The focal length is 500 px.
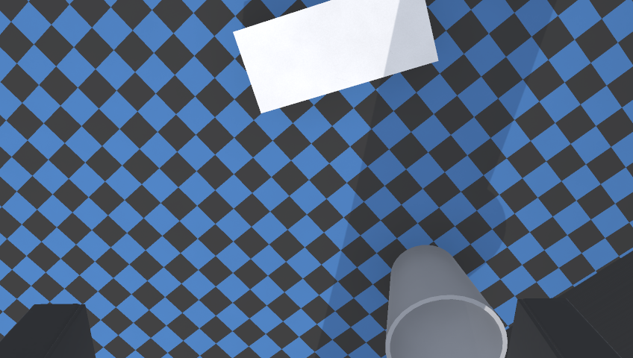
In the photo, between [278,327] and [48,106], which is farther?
[278,327]

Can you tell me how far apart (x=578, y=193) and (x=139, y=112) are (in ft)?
1.088

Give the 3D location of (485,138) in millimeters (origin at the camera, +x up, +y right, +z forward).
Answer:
(30, 123, 362)

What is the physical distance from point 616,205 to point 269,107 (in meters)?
0.269

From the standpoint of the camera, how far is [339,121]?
1.192ft

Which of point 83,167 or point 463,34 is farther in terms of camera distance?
point 83,167

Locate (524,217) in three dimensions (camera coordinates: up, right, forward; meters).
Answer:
(-0.029, 0.159, 0.382)

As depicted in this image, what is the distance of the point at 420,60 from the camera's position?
317 millimetres

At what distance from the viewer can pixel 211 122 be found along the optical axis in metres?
0.368

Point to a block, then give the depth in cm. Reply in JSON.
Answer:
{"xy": [334, 48], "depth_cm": 31.7}

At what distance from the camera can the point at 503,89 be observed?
0.350 meters

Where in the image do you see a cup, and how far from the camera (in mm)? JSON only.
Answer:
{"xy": [440, 318], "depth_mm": 389}

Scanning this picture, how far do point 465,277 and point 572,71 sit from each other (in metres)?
0.160

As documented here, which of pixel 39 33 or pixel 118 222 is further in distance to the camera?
pixel 118 222

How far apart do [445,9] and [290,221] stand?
190 millimetres

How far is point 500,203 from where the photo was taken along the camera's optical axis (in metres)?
0.379

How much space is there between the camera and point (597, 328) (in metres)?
0.652

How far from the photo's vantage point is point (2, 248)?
1.357 ft

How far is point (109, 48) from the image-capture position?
35.4cm
